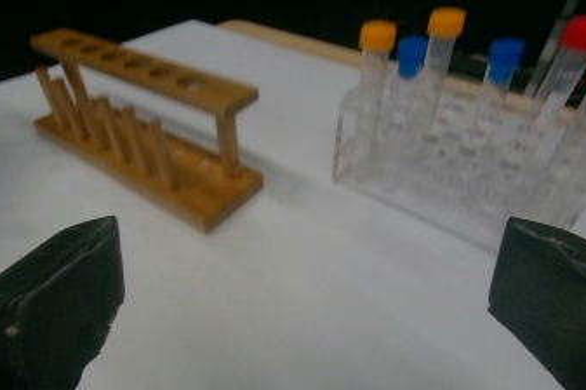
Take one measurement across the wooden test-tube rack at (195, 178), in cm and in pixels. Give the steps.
Actual span ≈ 10.0 cm
Edges: (124, 182), (164, 60)
Span in pixels = √((164 − 124)² + (182 − 60)²) = 128 px
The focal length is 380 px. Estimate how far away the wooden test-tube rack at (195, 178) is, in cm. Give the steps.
Distance = focal length × actual span ÷ span in pixels = 380 × 10.0 ÷ 128 = 29.7 cm
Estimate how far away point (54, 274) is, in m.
0.06
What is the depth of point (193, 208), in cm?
27.3
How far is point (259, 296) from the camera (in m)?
0.23
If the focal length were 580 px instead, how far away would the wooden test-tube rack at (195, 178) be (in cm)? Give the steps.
Distance = focal length × actual span ÷ span in pixels = 580 × 10.0 ÷ 128 = 45.3 cm
